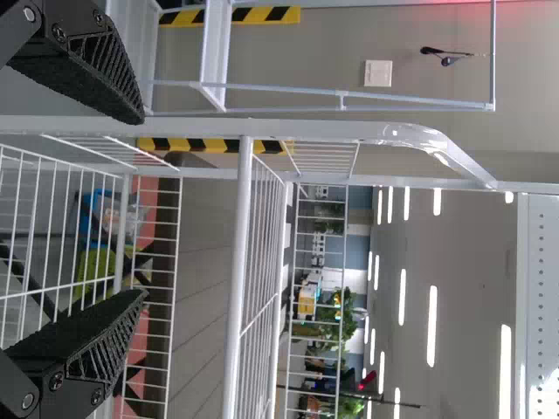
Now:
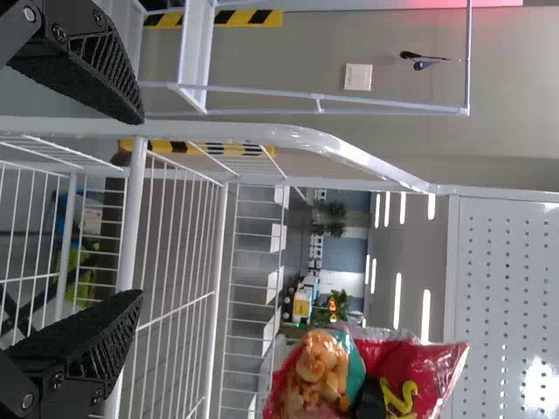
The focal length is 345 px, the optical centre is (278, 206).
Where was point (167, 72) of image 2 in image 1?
[183, 71]
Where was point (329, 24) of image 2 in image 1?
[347, 20]
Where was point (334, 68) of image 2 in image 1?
[351, 65]
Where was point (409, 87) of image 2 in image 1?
[428, 83]
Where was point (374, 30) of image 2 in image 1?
[393, 26]
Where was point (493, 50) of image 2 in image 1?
[518, 43]
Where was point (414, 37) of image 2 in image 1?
[435, 31]
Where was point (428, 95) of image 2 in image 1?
[448, 91]
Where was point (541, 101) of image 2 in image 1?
out of view
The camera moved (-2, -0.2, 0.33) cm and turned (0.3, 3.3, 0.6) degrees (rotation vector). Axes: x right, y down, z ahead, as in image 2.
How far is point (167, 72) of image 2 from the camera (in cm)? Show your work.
Match in image 1: (183, 71)
Lens distortion: small
Corrected for the turn = (183, 71) rotated by (-0.3, -3.3, -0.6) degrees = (160, 72)
Disparity in x = 160 − 167 = -7 px, too small to triangulate
Depth by eye ≈ 174.1 cm
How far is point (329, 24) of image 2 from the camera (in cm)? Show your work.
Match in image 1: (347, 20)
Lens distortion: small
Corrected for the turn = (347, 20) rotated by (-0.3, -3.3, -0.6) degrees = (324, 23)
Disparity in x = 324 − 329 = -5 px, too small to triangulate
Depth by eye ≈ 162.4 cm
